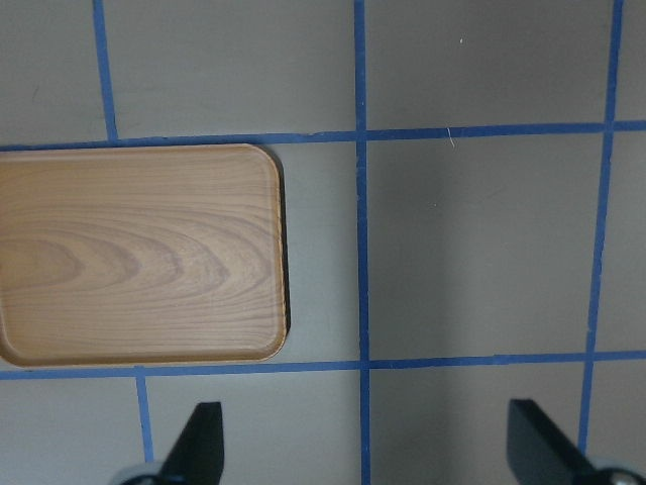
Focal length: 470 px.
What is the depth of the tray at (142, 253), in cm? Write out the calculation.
Real size ≈ 22.4 cm
Edge pixels: (137, 147), (144, 362)
Apparent size = √((144 - 137)² + (362 - 147)²) = 215 px
Depth = focal length · real size / apparent size = 470 · 22.4 / 215 = 49.0 cm
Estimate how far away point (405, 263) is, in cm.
47.8
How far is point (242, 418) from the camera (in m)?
0.512
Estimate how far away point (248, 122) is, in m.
0.451
